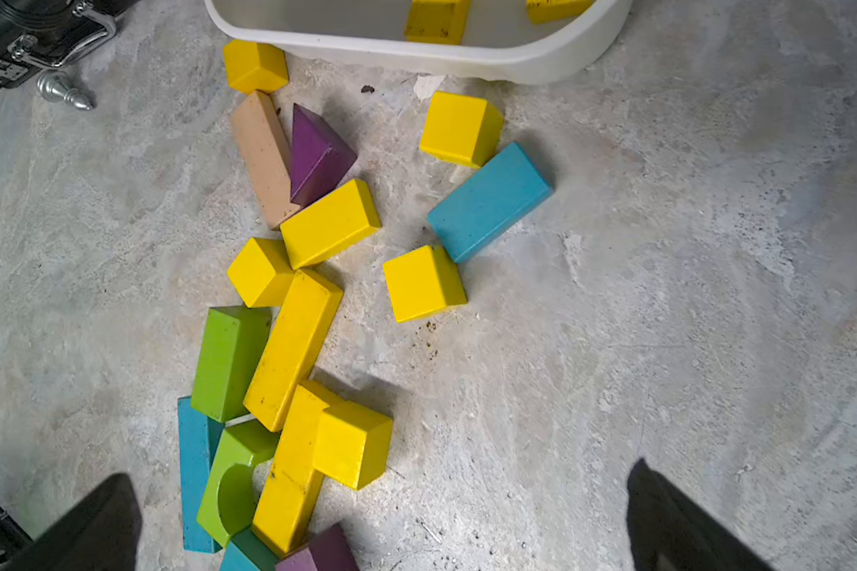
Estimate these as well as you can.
Sweeping the small yellow block at pixel (256,69) farther from the yellow cube at pixel (464,121): fingers go on which side of the small yellow block at pixel (256,69), left or right, in the camera view?
[A] right [B] left

[A] right

Reading across the image the way English is read, which one comes later, the small yellow block at pixel (256,69) or the yellow cube at pixel (464,121)?
[A] the yellow cube [B] the small yellow block

[A] the yellow cube

